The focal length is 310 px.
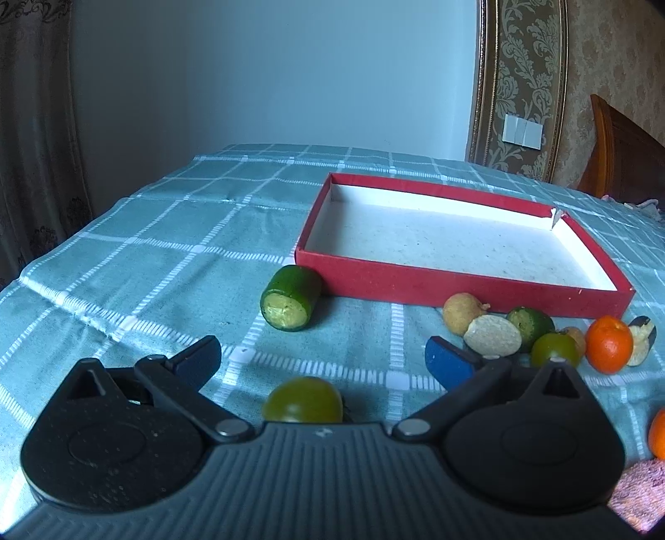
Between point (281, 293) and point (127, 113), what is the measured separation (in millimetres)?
890

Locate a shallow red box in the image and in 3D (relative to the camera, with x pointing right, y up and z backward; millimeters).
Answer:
[457, 287], at (89, -15, -191)

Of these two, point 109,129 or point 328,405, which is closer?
point 328,405

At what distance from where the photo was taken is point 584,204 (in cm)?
48.7

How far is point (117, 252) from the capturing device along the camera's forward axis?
0.850 feet

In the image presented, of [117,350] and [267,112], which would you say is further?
[267,112]

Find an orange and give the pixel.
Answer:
(609, 343)

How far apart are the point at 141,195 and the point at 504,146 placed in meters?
0.950

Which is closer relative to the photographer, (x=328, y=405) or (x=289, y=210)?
(x=328, y=405)

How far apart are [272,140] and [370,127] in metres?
0.280

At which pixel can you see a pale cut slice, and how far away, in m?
[493,335], 0.146 m

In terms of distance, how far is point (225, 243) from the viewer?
277mm

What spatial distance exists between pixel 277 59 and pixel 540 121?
0.832 m

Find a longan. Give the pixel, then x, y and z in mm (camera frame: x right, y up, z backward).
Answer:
(461, 314), at (86, -31, -178)

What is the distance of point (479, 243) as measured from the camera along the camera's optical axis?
290 mm

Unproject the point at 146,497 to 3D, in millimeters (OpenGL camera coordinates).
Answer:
(-30, -40, -35)

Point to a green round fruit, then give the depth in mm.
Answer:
(302,401), 112 mm

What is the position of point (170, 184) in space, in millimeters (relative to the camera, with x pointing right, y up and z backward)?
(-236, 123, -428)

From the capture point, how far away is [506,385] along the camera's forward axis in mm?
82

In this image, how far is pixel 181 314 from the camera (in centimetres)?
19.4

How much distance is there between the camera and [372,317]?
202 millimetres

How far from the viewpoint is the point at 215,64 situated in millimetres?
678
